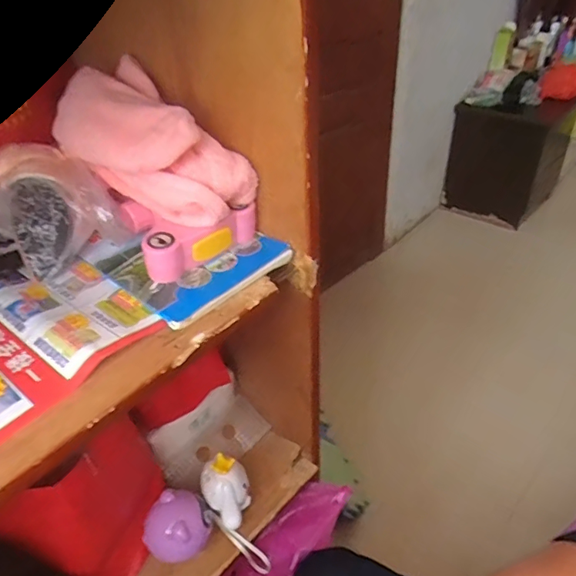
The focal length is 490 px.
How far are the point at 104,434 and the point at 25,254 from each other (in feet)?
0.570

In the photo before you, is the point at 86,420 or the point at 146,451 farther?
the point at 146,451

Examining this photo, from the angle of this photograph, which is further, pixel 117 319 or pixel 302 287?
pixel 302 287

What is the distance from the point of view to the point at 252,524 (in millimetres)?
586

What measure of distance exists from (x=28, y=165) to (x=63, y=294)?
0.388 ft

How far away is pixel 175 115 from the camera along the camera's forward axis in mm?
405

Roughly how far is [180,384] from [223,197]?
0.250m

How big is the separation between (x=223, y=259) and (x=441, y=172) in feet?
7.367

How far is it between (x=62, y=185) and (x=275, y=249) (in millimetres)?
195

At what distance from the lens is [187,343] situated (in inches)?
15.02

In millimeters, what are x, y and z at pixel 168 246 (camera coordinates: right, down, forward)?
(-101, -35, 410)

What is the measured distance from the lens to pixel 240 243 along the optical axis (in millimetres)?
467

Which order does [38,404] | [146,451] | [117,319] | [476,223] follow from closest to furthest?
[38,404], [117,319], [146,451], [476,223]

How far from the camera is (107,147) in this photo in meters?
0.392

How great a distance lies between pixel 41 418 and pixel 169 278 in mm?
152

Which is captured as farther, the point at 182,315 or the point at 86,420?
the point at 182,315

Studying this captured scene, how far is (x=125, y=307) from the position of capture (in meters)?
0.414

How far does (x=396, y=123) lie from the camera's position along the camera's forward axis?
2.402 m

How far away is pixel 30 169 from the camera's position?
1.403 ft

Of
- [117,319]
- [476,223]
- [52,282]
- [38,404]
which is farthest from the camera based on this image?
[476,223]

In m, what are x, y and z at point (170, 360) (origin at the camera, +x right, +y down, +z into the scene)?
(-0.088, 0.055, 0.366)

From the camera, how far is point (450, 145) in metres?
2.273

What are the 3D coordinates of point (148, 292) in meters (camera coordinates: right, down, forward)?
(-0.120, 0.004, 0.421)
